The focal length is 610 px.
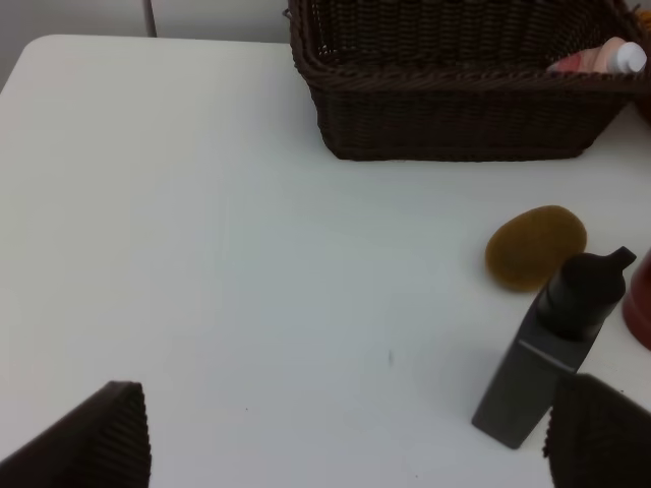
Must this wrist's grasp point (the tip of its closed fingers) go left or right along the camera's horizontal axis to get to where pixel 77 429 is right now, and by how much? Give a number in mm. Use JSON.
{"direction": "left", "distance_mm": 42}

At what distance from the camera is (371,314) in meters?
0.44

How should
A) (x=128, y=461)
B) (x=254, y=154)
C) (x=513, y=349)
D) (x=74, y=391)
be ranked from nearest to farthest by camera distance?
(x=128, y=461) < (x=513, y=349) < (x=74, y=391) < (x=254, y=154)

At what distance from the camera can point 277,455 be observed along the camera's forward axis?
1.228 feet

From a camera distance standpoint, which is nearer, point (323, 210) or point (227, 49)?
point (323, 210)

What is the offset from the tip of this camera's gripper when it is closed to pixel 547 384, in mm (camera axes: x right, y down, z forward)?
(33, -7, -20)

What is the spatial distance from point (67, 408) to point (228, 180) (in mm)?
220

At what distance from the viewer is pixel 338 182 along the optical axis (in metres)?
0.53

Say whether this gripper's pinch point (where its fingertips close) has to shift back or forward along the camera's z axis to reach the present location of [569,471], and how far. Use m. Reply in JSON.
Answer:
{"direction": "back", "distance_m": 0.024}

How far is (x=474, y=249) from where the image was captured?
49.1cm

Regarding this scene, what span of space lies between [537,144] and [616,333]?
7.11 inches

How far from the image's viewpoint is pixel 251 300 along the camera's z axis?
0.44 meters

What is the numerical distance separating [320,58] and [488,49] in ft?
0.58

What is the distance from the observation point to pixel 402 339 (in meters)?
0.43

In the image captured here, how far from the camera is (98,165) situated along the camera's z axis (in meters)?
0.52

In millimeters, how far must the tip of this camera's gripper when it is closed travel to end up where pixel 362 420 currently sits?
281

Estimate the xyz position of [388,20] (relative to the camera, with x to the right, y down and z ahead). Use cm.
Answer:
(5.7, -22.3, 61.1)

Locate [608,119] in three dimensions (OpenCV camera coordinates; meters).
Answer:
(0.231, -0.106, 0.518)

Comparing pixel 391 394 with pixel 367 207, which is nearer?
pixel 391 394

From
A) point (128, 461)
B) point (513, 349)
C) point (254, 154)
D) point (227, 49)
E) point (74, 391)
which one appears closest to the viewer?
point (128, 461)

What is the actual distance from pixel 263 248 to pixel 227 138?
0.13 metres

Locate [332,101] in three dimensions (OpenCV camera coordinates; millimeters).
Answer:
(1, -112, 473)

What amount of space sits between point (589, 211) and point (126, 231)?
37.9 centimetres

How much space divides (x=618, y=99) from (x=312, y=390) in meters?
0.33

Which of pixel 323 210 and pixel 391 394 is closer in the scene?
pixel 391 394

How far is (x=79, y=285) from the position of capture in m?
0.44

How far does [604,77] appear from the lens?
47.5 cm
